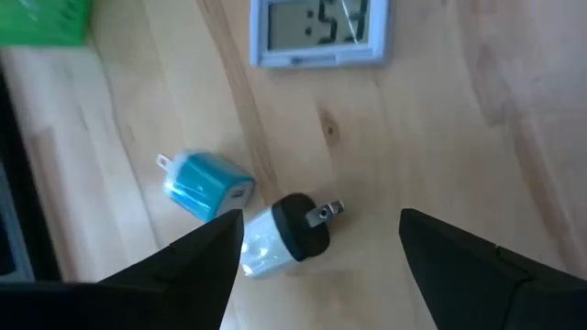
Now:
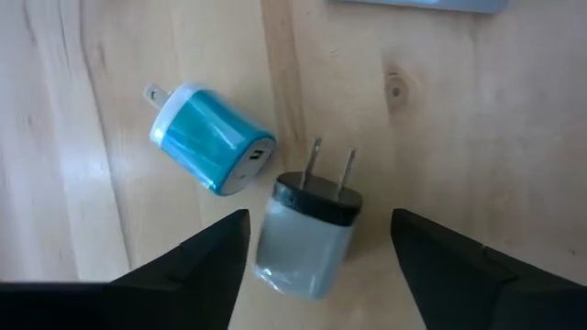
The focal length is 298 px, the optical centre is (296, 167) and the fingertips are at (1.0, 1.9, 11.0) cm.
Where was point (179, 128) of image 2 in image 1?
[181, 183]
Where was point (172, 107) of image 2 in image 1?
[175, 169]
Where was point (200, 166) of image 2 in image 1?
[197, 209]
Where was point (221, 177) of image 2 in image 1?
[211, 215]
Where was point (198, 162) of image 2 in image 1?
[196, 206]
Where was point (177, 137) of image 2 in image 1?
[181, 189]
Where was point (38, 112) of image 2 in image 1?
[95, 177]
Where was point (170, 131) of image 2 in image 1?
[175, 186]
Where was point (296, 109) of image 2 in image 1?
[264, 153]
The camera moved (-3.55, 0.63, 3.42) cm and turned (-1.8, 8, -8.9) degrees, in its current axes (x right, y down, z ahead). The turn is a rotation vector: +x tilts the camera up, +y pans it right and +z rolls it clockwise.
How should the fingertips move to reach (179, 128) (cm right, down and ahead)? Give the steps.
In image 1: (181, 183)
Lens distortion: small
Corrected for the turn = (181, 183) rotated by (1.8, -8, 8.9) degrees = (130, 152)
Shift in x = 130 - 179 = -49 px
Pixels from centre = 130 - 296 = -166 px
Depth = (focal length · move right - pixels from centre · move ahead) / shift = (298 · (-3.55) - (-166) · 3.42) / (-49) = (-1057.9 - (-567.72)) / (-49) = -490.18 / (-49) = 10.0 cm
Right of the camera = (x - centre x) · depth / focal length = (179 - 296) · 10.0 / 298 = -3.9 cm
Down from the camera = (y - centre y) · depth / focal length = (128 - 167) · 10.0 / 298 = -1.3 cm
From the fingertips = (right, down, depth) - fingertips = (-3.9, -1.3, 10.0) - (1.0, 1.9, 11.0) = (-4.9, -3.2, -1.0) cm
Is that point where the fingertips would close? no
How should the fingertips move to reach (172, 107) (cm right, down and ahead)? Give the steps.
In image 1: (175, 169)
Lens distortion: small
Corrected for the turn = (175, 169) rotated by (1.8, -8, 8.9) degrees = (125, 136)
Shift in x = 125 - 172 = -47 px
Pixels from centre = 125 - 296 = -171 px
Depth = (focal length · move right - pixels from centre · move ahead) / shift = (298 · (-3.55) - (-171) · 3.42) / (-47) = (-1057.9 - (-584.82)) / (-47) = -473.08 / (-47) = 10.1 cm
Right of the camera = (x - centre x) · depth / focal length = (172 - 296) · 10.1 / 298 = -4.2 cm
Down from the camera = (y - centre y) · depth / focal length = (107 - 167) · 10.1 / 298 = -2.0 cm
From the fingertips = (right, down, depth) - fingertips = (-4.2, -2.0, 10.1) - (1.0, 1.9, 11.0) = (-5.2, -3.9, -0.9) cm
Is that point where the fingertips would close? no
